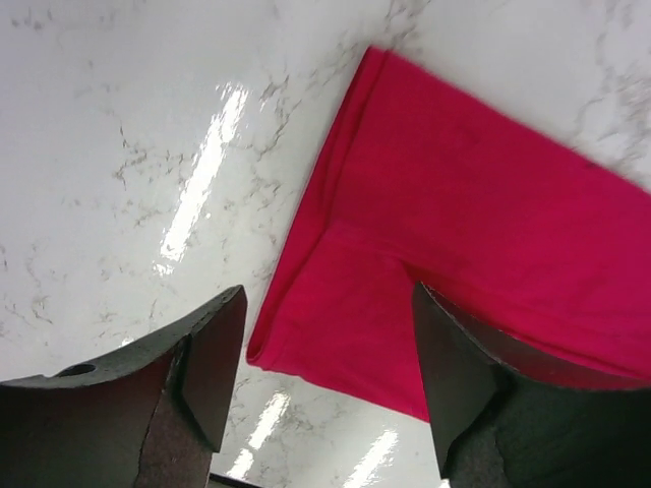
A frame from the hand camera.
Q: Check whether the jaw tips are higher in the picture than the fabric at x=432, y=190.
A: no
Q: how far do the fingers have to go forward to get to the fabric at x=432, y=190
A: ~100 mm
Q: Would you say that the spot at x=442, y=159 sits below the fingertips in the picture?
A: no
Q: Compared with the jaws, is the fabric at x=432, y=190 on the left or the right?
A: right
